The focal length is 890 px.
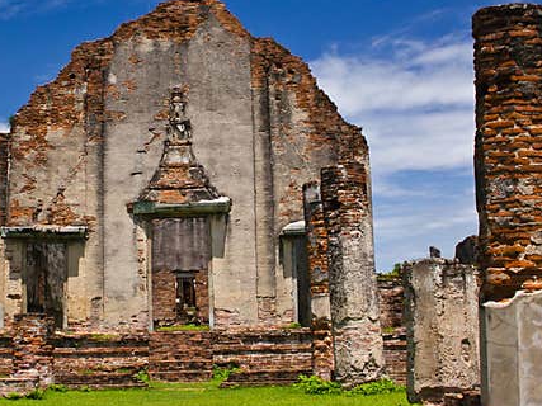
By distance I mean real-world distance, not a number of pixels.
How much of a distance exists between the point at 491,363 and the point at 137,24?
19.4 metres

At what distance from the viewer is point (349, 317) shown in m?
16.9

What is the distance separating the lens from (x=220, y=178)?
81.8 ft

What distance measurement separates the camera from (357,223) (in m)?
17.1

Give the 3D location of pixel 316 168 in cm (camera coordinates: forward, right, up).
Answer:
(2498, 124, 97)

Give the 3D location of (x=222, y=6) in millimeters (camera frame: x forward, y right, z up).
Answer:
(25885, -1410, 5668)

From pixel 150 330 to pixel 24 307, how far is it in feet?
12.2

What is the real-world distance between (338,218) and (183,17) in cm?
1089

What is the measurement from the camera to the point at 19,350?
53.6ft

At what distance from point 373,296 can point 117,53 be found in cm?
1212

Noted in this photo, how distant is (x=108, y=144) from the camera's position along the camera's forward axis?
2490 centimetres

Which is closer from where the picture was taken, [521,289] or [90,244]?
[521,289]

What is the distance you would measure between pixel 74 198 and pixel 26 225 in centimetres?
153

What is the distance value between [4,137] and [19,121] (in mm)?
652

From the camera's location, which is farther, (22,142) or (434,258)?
(22,142)

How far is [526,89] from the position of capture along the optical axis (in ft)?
28.9

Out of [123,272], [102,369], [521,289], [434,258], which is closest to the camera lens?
[521,289]

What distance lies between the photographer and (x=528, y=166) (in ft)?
28.5

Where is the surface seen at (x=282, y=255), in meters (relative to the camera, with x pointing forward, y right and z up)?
(24.22, 0.29, -1.43)

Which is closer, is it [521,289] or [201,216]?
[521,289]

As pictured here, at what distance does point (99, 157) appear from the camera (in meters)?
24.8

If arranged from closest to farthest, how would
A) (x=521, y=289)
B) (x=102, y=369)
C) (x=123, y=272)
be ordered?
(x=521, y=289)
(x=102, y=369)
(x=123, y=272)

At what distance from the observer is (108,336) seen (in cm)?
2027
